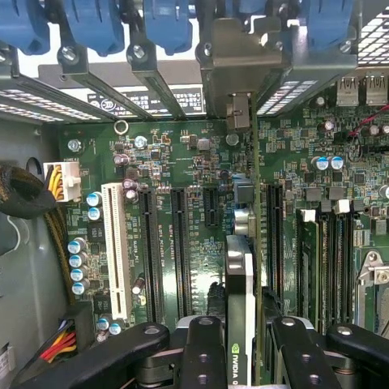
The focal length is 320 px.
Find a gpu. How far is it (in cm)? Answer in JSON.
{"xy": [240, 267], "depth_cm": 13.2}
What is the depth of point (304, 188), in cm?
20.9
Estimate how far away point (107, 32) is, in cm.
8.1
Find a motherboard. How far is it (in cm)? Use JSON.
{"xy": [185, 155], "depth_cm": 20.5}
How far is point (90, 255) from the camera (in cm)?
20.8
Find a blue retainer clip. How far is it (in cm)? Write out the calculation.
Location: (167, 20)
Edges: (145, 27), (191, 27)
Span in the image = 191 − 145 = 46 px
Real span ≈ 1.2 cm
Distance = focal length × real span ÷ span in the image = 320 × 1.2 ÷ 46 = 8.3 cm
